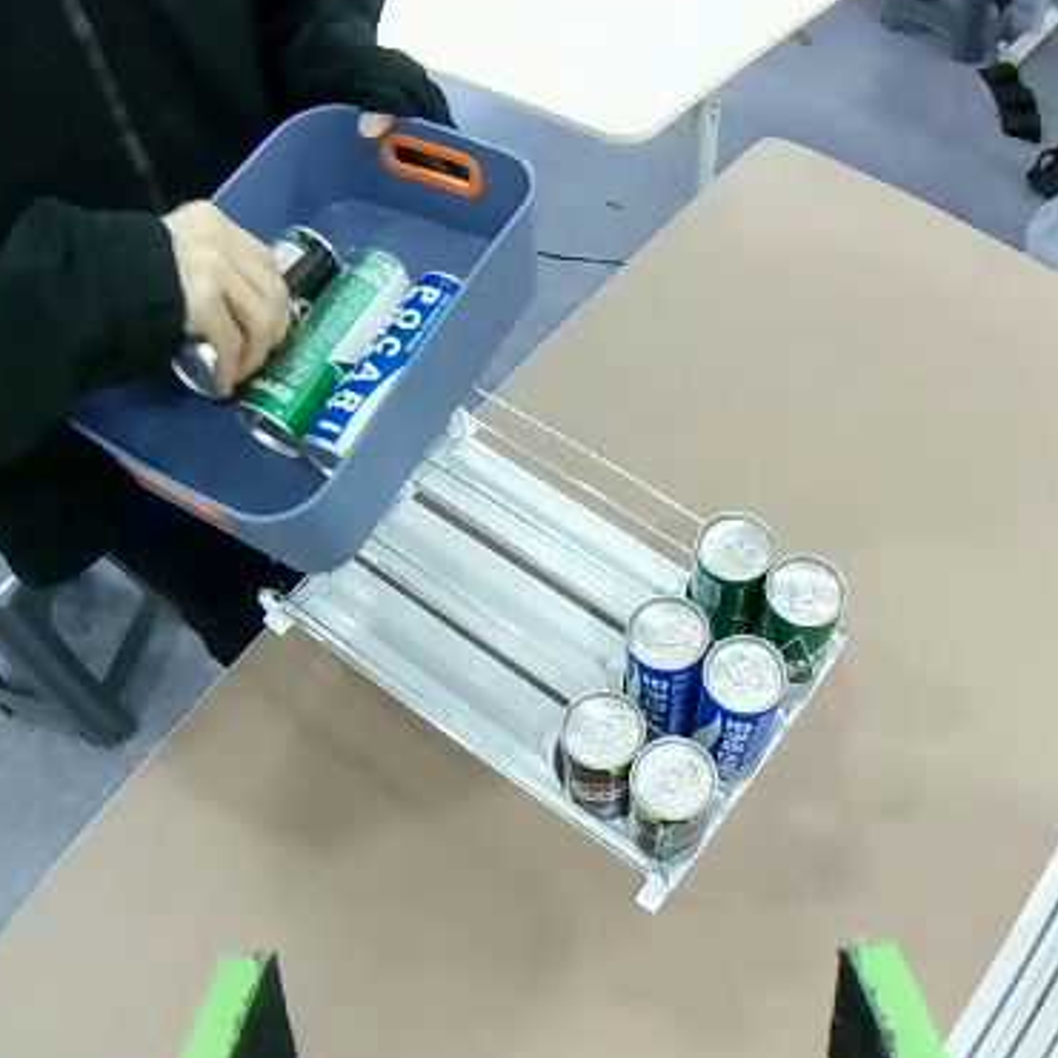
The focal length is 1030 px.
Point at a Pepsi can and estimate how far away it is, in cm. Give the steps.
Pixel: (742, 681)
Edge pixels: (698, 703), (775, 714)
Span in the image = sqrt((775 - 698)**2 + (714 - 703)**2) = 78 px
Actual span ~ 4.7 cm
Depth = focal length * actual span / span in the image = 1030 * 4.7 / 78 = 62.1 cm
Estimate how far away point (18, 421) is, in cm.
52.8
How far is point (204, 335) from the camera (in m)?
0.552
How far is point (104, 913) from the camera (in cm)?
70.3
